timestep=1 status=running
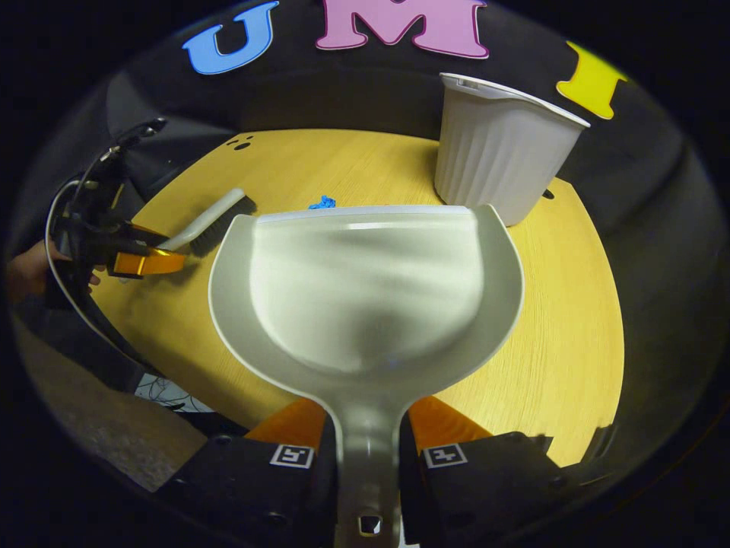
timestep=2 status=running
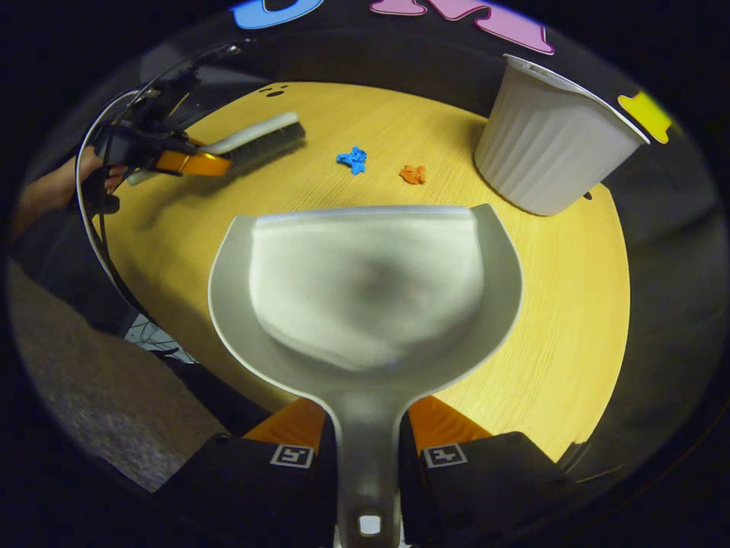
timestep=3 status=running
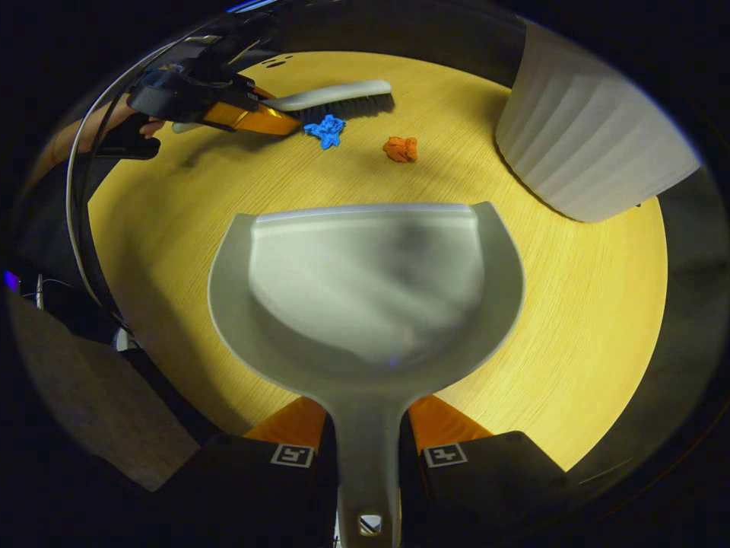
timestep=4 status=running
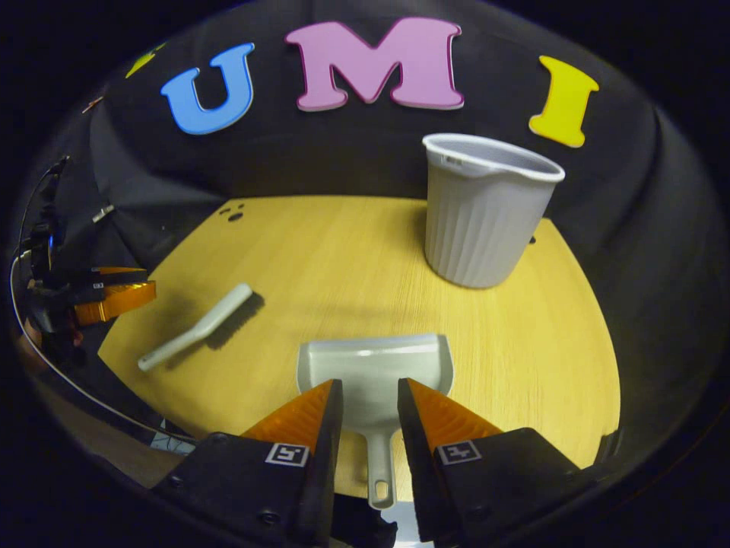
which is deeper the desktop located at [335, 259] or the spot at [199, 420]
Probably the desktop located at [335, 259].
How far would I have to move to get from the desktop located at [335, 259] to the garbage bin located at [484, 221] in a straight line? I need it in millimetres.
They're about 302 millimeters apart.
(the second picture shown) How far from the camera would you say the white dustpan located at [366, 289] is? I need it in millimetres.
Estimated at 176 millimeters.
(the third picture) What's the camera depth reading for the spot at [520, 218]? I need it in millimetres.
Roughly 208 millimeters from the viewpoint.
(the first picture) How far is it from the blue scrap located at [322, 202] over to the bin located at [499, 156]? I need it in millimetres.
Around 278 millimeters, point to point.
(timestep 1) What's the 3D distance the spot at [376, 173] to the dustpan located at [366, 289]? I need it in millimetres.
Roughly 369 millimeters in a straight line.
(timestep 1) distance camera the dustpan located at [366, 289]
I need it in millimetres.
Roughly 176 millimeters from the viewpoint.
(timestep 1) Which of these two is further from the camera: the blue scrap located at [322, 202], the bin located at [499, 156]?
The blue scrap.
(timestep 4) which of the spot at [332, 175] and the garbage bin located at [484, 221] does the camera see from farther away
The spot at [332, 175] is the farther one.
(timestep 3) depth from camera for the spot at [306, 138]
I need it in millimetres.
About 245 millimeters from the camera.
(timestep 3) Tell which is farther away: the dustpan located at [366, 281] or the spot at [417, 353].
The dustpan located at [366, 281] is further.
